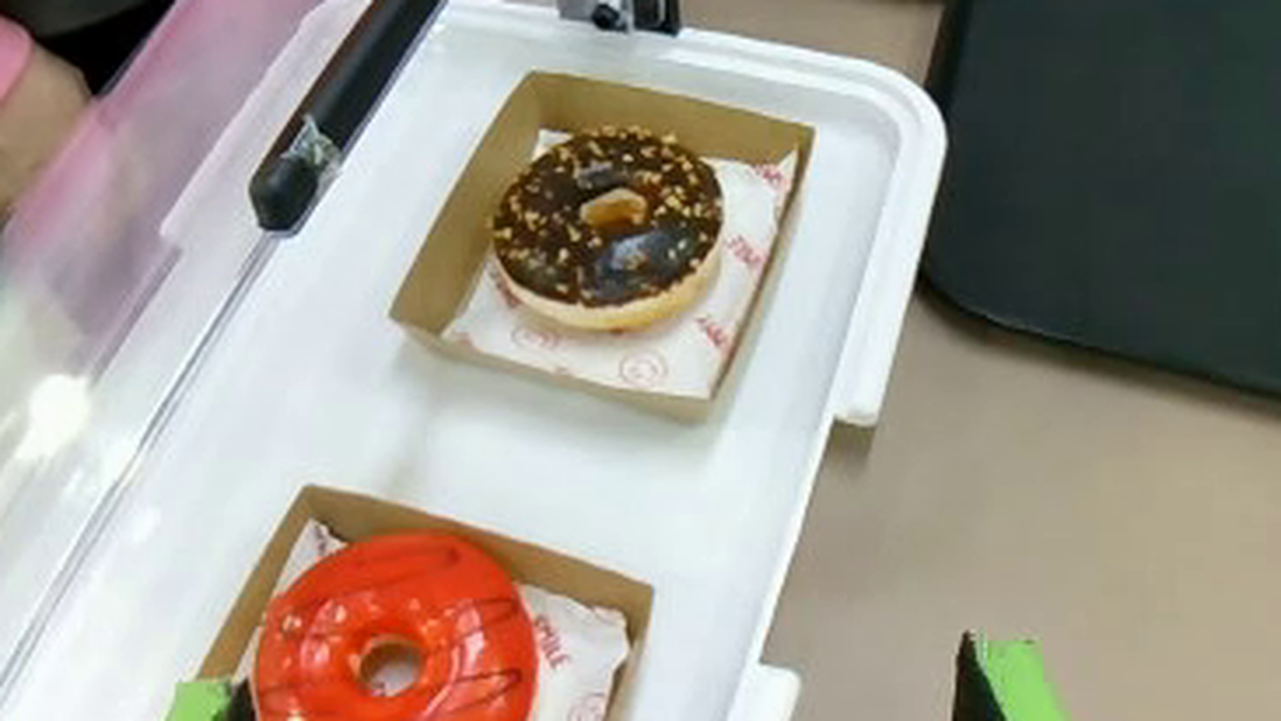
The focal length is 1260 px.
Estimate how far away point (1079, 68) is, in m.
0.56
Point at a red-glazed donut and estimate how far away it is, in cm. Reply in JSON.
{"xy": [418, 596], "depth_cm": 39.9}
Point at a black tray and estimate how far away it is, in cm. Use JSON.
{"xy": [1195, 169], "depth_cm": 51.9}
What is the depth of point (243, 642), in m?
0.41
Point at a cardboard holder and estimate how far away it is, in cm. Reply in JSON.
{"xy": [551, 99], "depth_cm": 54.3}
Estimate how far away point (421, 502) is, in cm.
46.0
